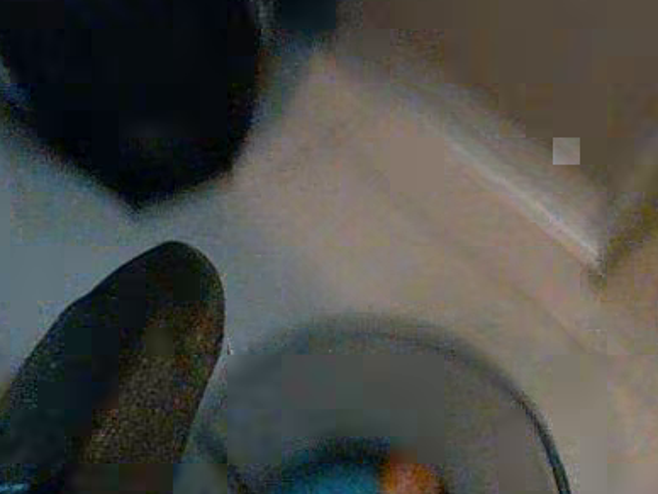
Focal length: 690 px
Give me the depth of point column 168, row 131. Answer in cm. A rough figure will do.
85
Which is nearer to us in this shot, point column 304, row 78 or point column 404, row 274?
point column 404, row 274
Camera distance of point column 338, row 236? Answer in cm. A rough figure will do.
86
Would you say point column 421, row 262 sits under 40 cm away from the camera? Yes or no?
No
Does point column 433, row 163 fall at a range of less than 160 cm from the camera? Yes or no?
Yes
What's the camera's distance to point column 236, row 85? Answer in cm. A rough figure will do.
87
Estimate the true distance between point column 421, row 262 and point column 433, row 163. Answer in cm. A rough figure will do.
14
